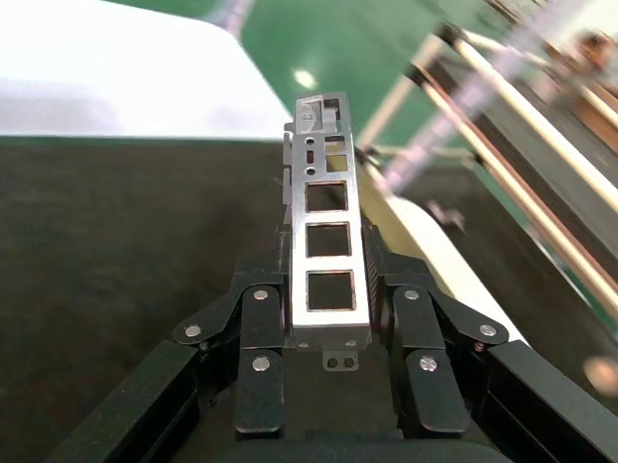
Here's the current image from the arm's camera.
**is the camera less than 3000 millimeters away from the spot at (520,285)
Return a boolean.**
true

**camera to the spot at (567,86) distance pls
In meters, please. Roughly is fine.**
1.30 meters

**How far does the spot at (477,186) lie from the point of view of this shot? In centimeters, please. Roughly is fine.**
155 centimeters

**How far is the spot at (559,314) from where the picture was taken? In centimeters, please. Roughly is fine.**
134 centimeters

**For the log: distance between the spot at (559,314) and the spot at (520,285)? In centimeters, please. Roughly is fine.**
17 centimeters

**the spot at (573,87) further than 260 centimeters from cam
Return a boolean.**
false

